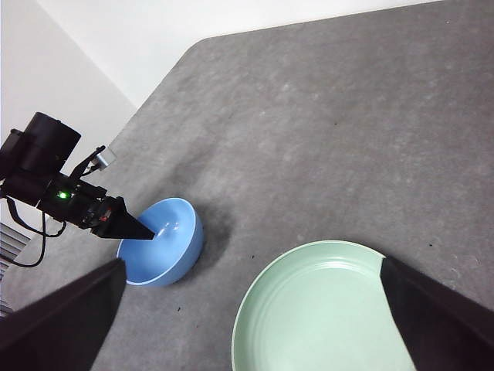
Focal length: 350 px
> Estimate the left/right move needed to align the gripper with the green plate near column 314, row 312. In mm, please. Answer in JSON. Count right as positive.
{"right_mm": 65}
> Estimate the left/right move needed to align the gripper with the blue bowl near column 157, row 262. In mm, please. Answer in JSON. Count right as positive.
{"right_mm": -143}
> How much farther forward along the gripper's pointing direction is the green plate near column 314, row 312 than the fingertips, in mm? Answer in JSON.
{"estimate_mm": 196}
